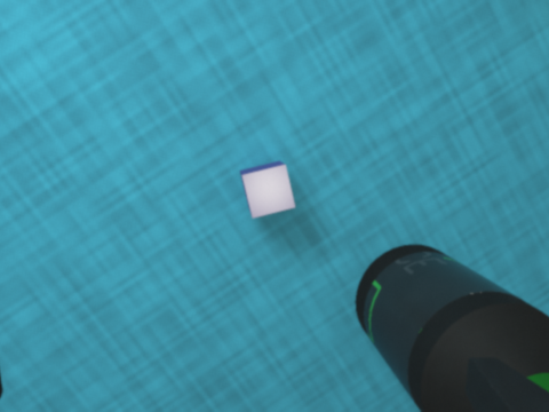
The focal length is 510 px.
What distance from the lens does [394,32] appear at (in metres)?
0.233

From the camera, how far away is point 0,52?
0.215 meters

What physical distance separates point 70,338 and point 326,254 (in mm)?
127

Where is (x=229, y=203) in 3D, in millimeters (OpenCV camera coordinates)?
(-21, -1, 237)

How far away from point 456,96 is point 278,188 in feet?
0.324

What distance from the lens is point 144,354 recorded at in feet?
0.804

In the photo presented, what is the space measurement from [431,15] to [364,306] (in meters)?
0.139

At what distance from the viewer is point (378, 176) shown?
244 millimetres

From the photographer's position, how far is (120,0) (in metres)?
0.217

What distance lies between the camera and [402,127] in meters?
0.241

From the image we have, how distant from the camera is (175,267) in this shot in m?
0.240

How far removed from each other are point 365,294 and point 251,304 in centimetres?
5.5

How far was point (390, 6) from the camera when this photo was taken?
23.1cm

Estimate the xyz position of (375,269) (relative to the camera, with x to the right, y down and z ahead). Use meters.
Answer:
(0.049, 0.030, 0.243)
